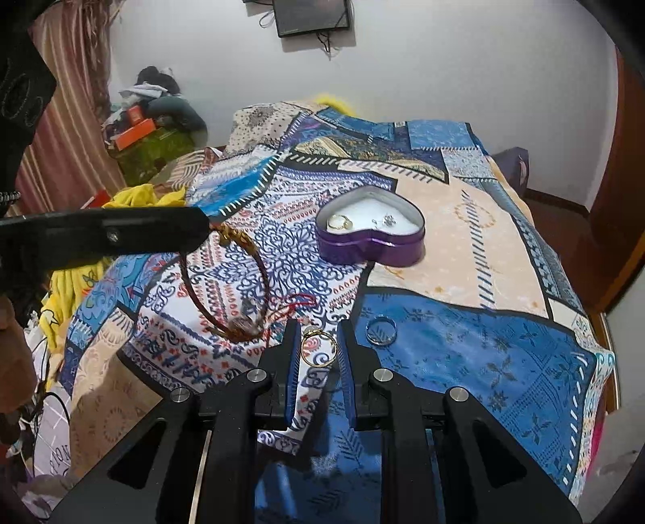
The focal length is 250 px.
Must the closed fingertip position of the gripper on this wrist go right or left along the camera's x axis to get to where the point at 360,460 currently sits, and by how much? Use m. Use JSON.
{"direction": "right", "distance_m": 0.024}

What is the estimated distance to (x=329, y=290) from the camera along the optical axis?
0.662 feet

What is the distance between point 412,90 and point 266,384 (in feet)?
4.970

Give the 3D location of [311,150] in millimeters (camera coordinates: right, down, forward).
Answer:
(-5, -184, 363)

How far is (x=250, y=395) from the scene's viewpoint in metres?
0.067

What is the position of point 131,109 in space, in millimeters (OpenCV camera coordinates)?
(-1134, -977, 986)

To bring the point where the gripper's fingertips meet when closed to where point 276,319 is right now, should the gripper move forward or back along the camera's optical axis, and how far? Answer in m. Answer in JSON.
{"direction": "forward", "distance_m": 0.056}

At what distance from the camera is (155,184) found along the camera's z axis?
1.001m

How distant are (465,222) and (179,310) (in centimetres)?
29.1

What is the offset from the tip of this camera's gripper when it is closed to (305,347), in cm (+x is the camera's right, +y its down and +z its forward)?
(-0.7, 1.9, 3.6)

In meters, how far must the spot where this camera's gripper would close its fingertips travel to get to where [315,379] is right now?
0.037

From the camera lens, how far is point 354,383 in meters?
0.077

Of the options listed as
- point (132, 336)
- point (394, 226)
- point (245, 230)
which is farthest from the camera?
point (245, 230)

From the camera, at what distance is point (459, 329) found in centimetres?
14.0

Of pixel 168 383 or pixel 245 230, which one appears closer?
pixel 168 383

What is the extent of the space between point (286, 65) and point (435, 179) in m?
1.364

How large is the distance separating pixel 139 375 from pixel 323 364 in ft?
0.432

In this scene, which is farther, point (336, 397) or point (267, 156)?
point (267, 156)

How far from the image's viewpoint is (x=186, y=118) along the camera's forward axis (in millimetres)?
1331

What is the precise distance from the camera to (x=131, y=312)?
0.182m

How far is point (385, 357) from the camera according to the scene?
150 mm

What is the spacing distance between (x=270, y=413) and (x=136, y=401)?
5.03 inches

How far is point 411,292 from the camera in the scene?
0.577 ft

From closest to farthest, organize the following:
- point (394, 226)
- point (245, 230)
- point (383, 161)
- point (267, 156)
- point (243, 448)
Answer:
1. point (243, 448)
2. point (394, 226)
3. point (245, 230)
4. point (383, 161)
5. point (267, 156)

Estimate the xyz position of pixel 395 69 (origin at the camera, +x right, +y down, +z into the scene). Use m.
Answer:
(0.439, -1.070, 0.985)

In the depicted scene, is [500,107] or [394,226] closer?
[394,226]

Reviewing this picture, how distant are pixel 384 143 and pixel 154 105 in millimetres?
1504
